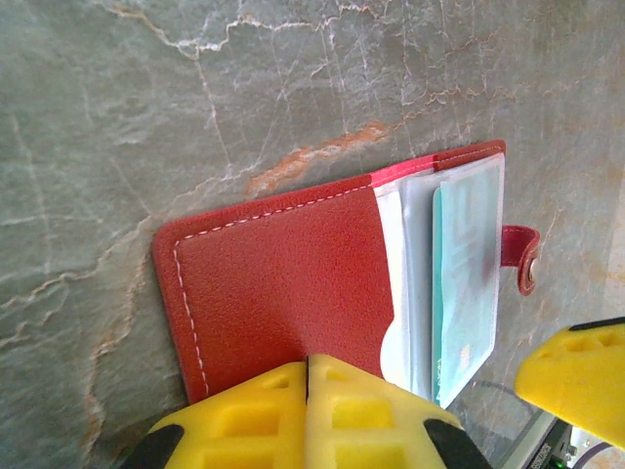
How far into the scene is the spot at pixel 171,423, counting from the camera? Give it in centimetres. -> 6.3 cm
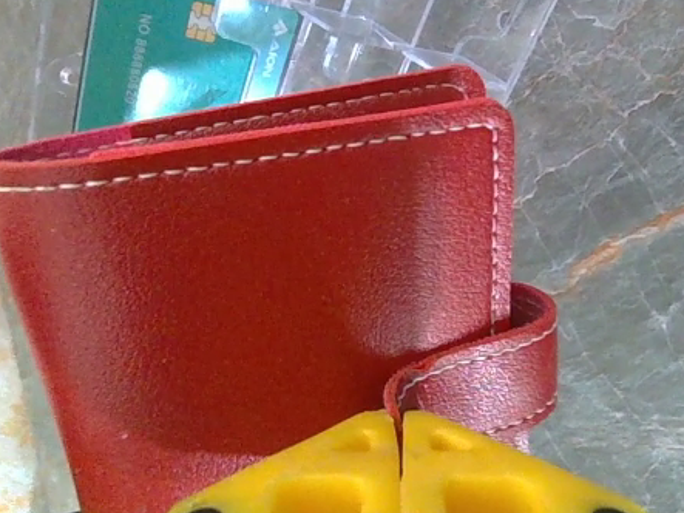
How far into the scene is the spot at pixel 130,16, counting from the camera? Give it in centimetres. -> 16.6 cm
